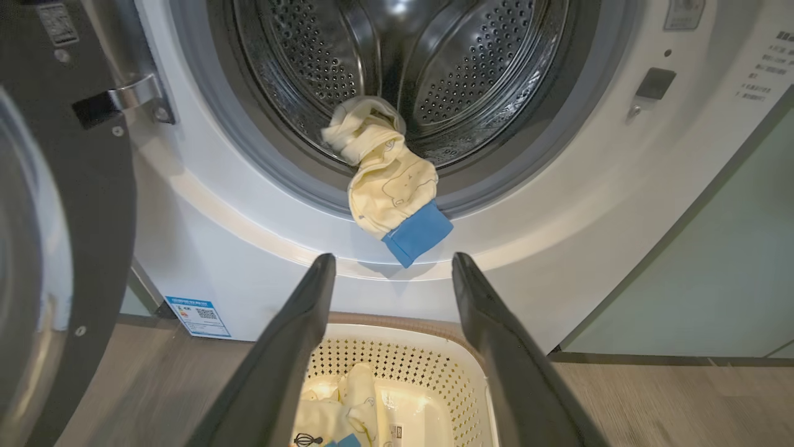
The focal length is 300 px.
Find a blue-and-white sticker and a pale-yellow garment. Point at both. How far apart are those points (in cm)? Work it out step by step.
Blue-and-white sticker: at (198, 316), depth ≈ 46.8 cm
Pale-yellow garment: at (388, 185), depth ≈ 31.5 cm
Gap across the image ≈ 35.5 cm
Depth gap = 46.8 − 31.5 = 15.3 cm
Straight-line distance = √(gap across the image² + depth gap²) = √(35.5² + 15.3²) = 38.7 cm
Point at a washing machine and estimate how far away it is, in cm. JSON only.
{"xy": [248, 260], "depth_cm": 36.5}
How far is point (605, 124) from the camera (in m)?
0.254
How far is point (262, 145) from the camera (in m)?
0.284
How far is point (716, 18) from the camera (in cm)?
19.4
